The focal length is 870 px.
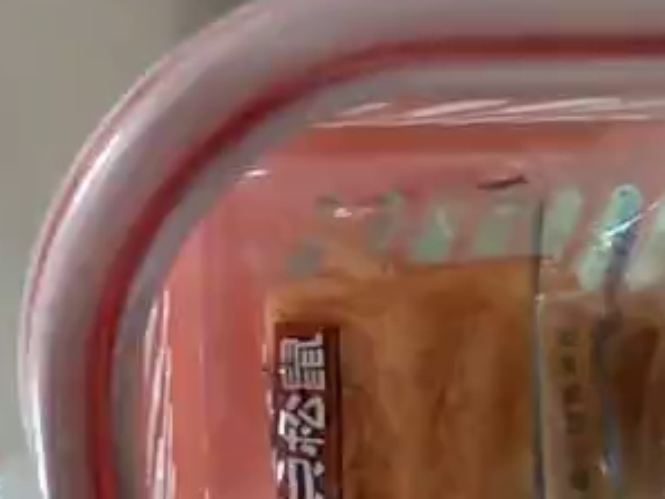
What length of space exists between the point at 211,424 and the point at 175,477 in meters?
0.019

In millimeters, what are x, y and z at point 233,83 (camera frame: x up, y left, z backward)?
(17, 10, -88)

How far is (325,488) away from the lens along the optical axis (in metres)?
0.270

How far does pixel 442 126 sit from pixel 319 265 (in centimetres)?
5.5

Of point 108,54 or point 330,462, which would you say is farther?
point 108,54

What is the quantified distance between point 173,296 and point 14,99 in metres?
0.882

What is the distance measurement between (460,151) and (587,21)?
0.522 feet

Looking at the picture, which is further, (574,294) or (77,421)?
(574,294)

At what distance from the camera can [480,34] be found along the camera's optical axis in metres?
0.090

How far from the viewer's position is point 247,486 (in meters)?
0.263

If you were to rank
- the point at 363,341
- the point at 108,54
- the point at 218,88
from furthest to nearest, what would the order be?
the point at 108,54 → the point at 363,341 → the point at 218,88

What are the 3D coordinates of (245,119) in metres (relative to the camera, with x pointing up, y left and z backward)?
(0.013, 0.009, -0.089)

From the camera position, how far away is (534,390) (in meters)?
0.273

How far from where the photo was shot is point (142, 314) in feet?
0.307

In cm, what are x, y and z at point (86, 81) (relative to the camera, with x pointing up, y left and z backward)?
(17.6, 25.7, -88.8)

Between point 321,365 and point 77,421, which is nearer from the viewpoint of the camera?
point 77,421

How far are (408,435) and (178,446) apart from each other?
0.072 m

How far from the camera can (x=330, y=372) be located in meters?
0.265

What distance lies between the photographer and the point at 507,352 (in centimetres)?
27.1

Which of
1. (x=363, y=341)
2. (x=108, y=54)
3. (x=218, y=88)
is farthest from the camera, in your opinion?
(x=108, y=54)

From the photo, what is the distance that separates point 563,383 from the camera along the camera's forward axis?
0.273m

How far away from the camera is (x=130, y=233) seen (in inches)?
3.52
